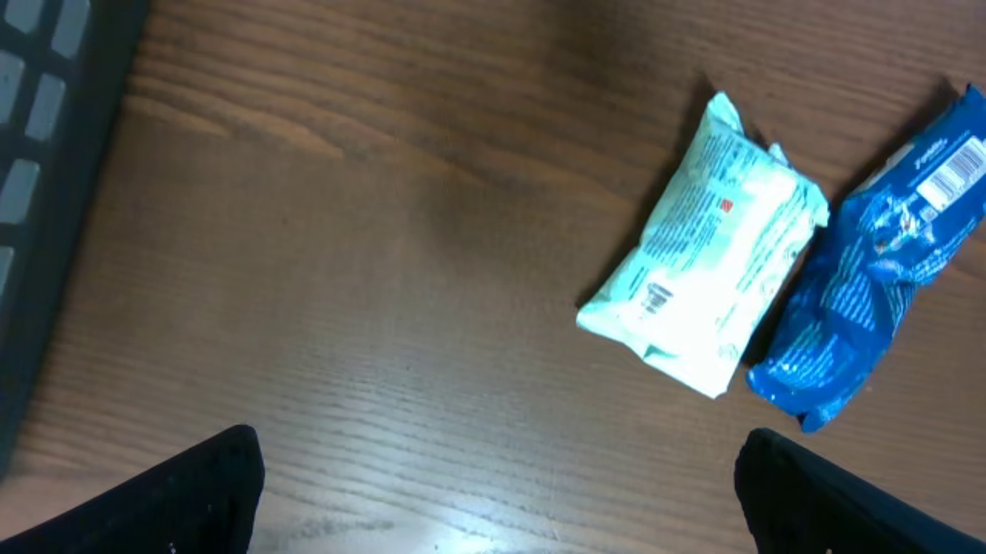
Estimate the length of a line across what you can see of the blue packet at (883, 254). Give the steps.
Actual size ≈ 5.5 cm
Opposite edges: (833, 219), (926, 285)
Apparent size = √((926 - 833)² + (285 - 219)²) = 114 px
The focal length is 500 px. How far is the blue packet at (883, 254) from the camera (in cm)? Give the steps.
Depth = focal length × actual size / apparent size = 500 × 5.5 / 114 = 24.1 cm
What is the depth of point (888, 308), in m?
0.244
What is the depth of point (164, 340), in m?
0.255
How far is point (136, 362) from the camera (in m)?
0.255
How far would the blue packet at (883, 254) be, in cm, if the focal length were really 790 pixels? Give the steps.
Depth = focal length × actual size / apparent size = 790 × 5.5 / 114 = 38.1 cm
